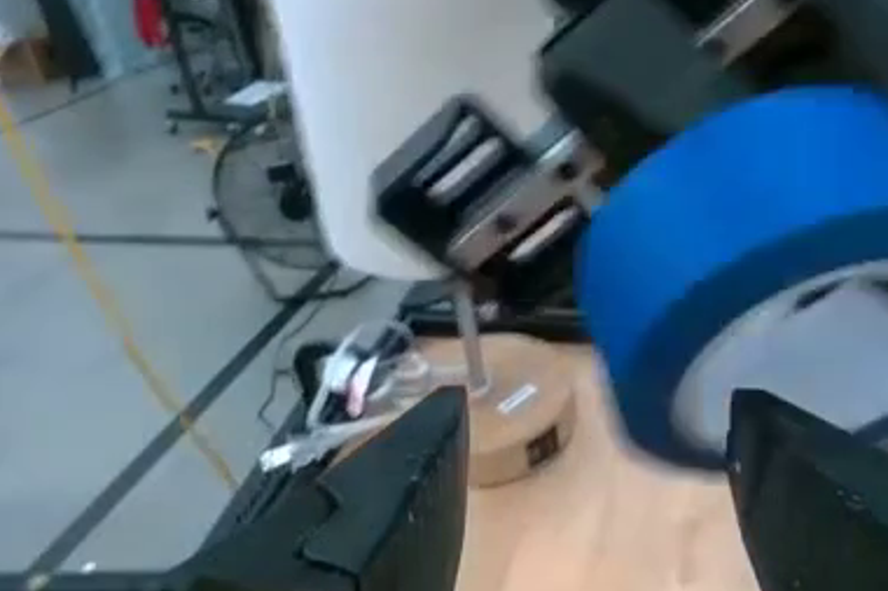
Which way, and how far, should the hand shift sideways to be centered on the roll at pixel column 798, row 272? In the left-right direction, the roll at pixel column 798, row 272 is displaced from the claw by 0.023 m right.
